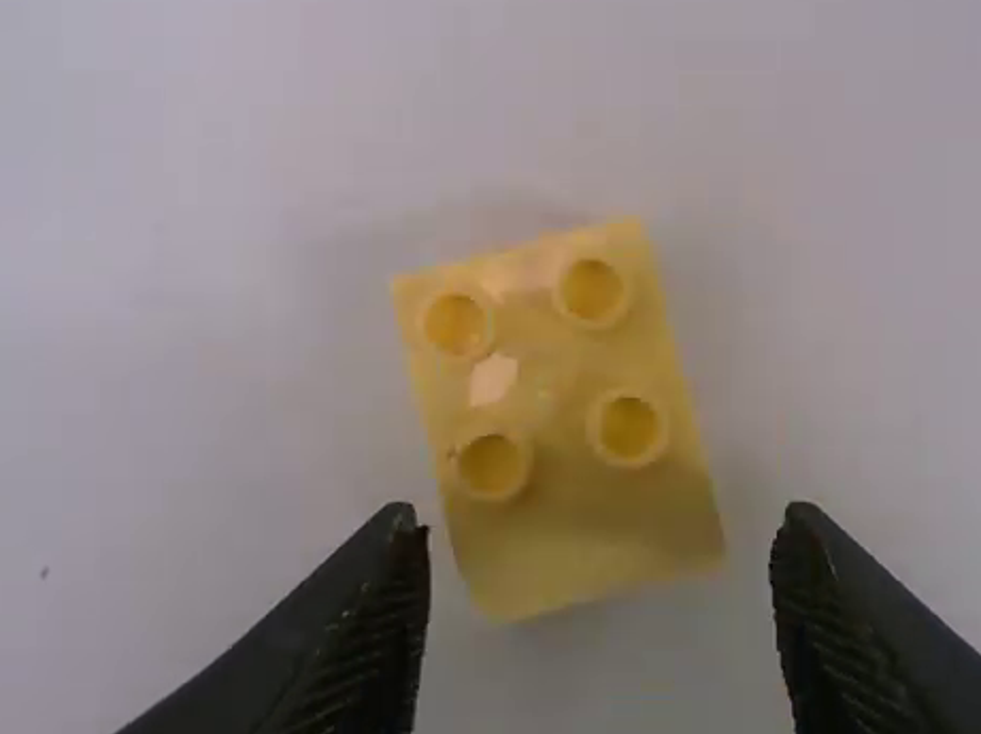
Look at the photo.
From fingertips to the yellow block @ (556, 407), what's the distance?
0.7 inches
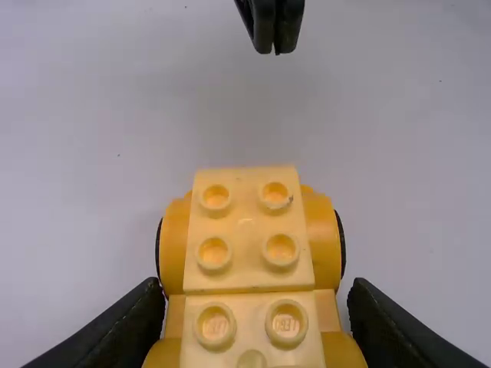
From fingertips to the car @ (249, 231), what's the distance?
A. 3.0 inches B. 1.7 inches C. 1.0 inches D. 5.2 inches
C.
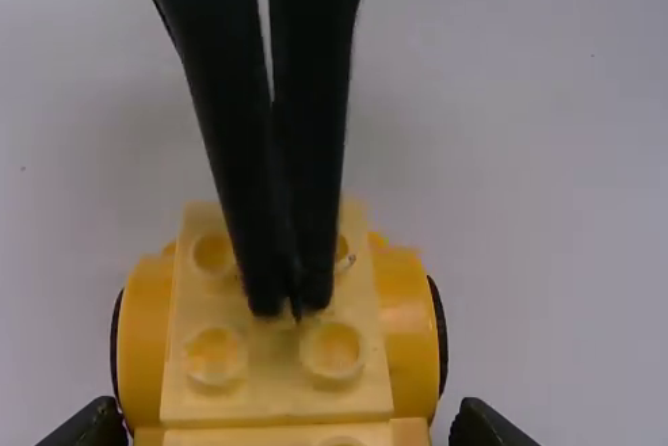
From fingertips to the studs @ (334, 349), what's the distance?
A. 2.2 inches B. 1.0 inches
B.
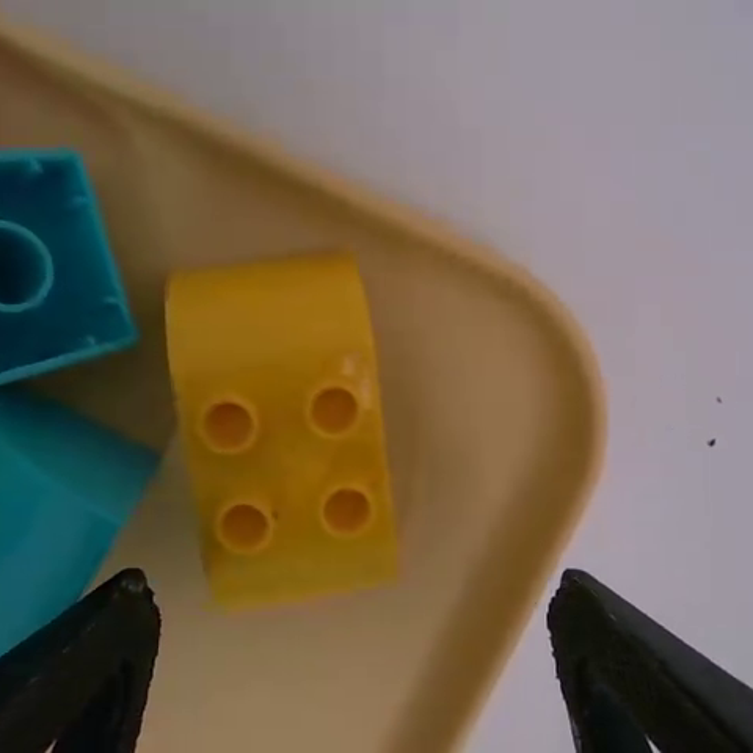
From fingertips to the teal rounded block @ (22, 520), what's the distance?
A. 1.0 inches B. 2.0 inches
B.
